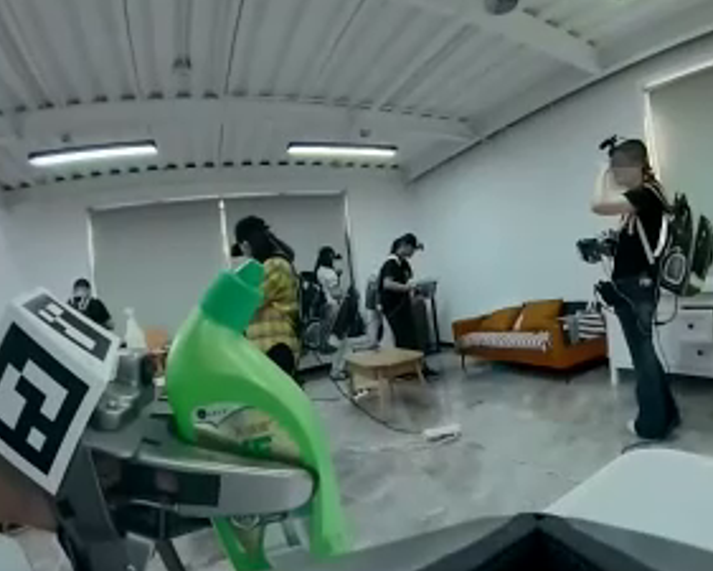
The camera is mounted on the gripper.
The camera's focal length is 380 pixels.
quick check: pixel <374, 455> or pixel <551, 298> closer to cam?
A) pixel <551, 298> B) pixel <374, 455>
Answer:
B
Find the depth of pixel <305, 196>.
A) 2.4 feet B) 17.1 feet C) 8.9 feet D) 4.7 feet
Answer:
B
Give the depth of pixel <361, 267> relative to the camera.
A) 9.2 feet B) 17.6 feet
Answer:
B
Looking at this photo, what's the depth of pixel <267, 186>?
A) 35.3 feet B) 3.8 feet C) 8.0 feet D) 16.8 feet
Answer:
D
Please give distance of pixel <267, 186> from pixel <305, 196>.
A) 1.6 feet B) 2.9 feet C) 0.9 feet D) 5.1 feet
Answer:
A
Measure how far pixel <551, 298> and pixel <430, 92> are from each other.
A) 7.8 feet B) 5.5 feet
Answer:
A
How far from the camera would you say pixel <549, 171> is?
A) 15.6 feet B) 11.0 feet C) 5.5 feet D) 7.8 feet
Answer:
B
Pixel <430, 92> — depth?
A) 11.9 feet B) 3.2 feet C) 6.2 feet D) 1.7 feet
Answer:
A
